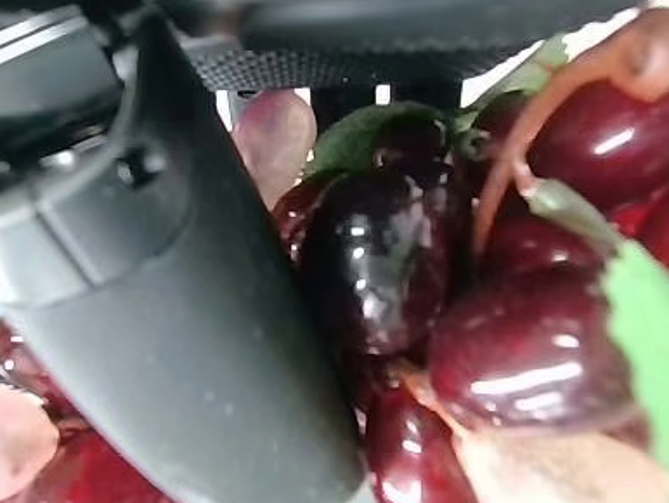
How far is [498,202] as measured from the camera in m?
0.086

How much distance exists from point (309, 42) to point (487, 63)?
0.104ft

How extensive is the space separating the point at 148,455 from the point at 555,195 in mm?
70

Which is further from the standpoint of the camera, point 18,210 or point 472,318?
point 472,318

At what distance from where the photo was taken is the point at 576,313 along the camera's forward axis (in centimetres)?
7.2

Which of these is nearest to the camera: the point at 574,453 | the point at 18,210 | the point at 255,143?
the point at 18,210

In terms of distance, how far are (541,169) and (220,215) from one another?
5.6 centimetres

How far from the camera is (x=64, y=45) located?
4.9 cm

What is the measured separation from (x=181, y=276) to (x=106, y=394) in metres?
0.020

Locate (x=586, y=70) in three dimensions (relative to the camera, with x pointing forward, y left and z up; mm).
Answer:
(84, -38, 27)

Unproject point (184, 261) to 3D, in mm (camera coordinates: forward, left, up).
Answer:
(59, 17, -1)

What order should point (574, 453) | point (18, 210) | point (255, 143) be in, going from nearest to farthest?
1. point (18, 210)
2. point (574, 453)
3. point (255, 143)

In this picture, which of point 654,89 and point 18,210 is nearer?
point 18,210

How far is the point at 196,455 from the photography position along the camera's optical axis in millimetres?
73

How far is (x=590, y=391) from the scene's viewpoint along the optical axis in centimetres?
7.1

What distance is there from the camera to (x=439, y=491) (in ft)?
0.279

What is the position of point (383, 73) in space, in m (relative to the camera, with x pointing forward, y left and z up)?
(0.079, -0.007, 0.027)

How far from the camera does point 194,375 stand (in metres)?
0.066

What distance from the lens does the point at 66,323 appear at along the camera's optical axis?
0.058 metres

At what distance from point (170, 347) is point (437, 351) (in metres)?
0.040

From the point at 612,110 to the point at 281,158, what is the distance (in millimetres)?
61

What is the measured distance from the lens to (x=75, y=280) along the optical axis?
0.055 meters
